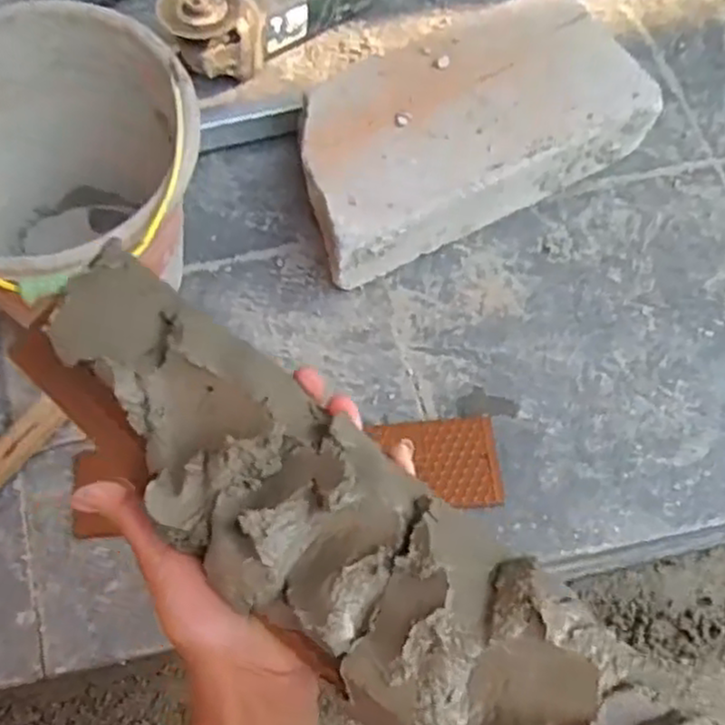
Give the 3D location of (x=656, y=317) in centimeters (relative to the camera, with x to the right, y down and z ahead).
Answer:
(29.8, -3.4, 79.4)

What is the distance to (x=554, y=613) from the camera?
0.241m

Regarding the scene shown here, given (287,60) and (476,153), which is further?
(287,60)

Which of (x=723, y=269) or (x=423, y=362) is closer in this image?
(x=423, y=362)

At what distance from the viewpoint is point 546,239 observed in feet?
2.749

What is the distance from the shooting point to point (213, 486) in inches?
11.72

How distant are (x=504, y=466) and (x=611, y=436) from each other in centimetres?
11.4

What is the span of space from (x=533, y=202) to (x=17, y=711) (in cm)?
77.1

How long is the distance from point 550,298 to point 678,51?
1.321 feet

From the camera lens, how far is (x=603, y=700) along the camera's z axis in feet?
0.749

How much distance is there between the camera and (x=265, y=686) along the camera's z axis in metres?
0.283

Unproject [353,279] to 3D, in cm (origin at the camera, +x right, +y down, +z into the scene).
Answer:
(-1.4, -7.6, 75.7)

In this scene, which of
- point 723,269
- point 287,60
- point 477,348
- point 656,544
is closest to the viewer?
point 656,544

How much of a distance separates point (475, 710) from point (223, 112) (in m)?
0.780

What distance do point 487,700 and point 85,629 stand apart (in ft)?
1.507

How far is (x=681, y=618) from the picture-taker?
726mm

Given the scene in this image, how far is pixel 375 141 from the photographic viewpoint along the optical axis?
785 mm

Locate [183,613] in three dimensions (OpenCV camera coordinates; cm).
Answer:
(-8.1, 11.3, 29.1)

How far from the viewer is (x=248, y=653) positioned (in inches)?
11.21

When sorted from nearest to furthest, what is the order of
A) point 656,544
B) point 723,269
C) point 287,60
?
1. point 656,544
2. point 723,269
3. point 287,60

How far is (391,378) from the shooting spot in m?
0.730

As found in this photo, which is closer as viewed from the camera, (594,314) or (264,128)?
(594,314)

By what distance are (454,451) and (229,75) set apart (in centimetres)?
53.6
